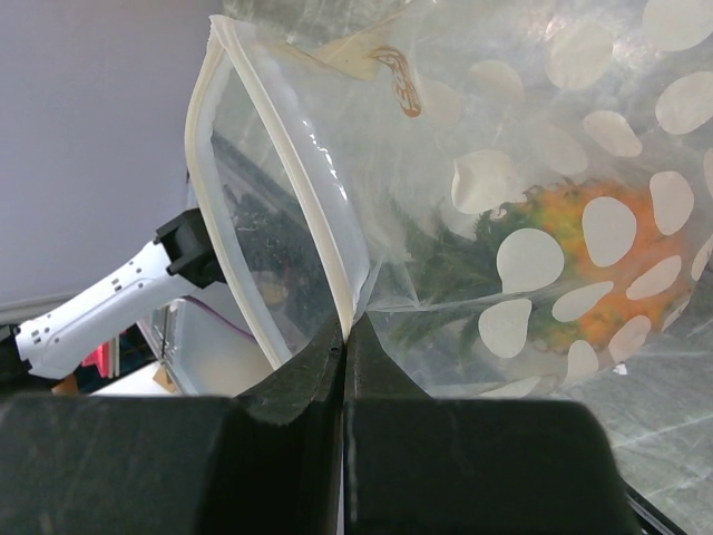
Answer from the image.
- Give me the range from the camera to the point at column 13, row 299.
- 701 mm
- Guess how far the point at column 322, row 354 is from the lens.
- 101 mm
- What's the camera's distance to the point at column 497, row 479?
- 30 mm
- Which one is deeper in the image, the point at column 675, row 388 or the point at column 18, row 365?
- The point at column 18, row 365
- Estimate depth: the point at column 72, row 256.
- 731 mm
